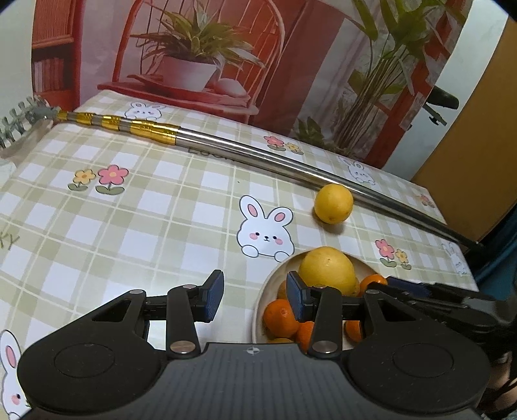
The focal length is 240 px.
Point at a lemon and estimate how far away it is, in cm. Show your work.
Position in the image: (334, 200)
Endpoints: (330, 224), (337, 184)
Apparent size = √((337 − 330)² + (224 − 184)²) = 41 px
Actual size ≈ 5.5 cm
Distance from the camera = focal length × actual size ÷ apparent size = 240 × 5.5 ÷ 41 = 32.2 cm
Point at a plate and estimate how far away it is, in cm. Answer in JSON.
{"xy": [268, 292], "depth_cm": 21.2}
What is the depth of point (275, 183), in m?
0.360
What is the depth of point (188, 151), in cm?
34.5
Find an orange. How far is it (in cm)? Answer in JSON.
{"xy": [279, 317], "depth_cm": 18.4}
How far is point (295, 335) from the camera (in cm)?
19.0
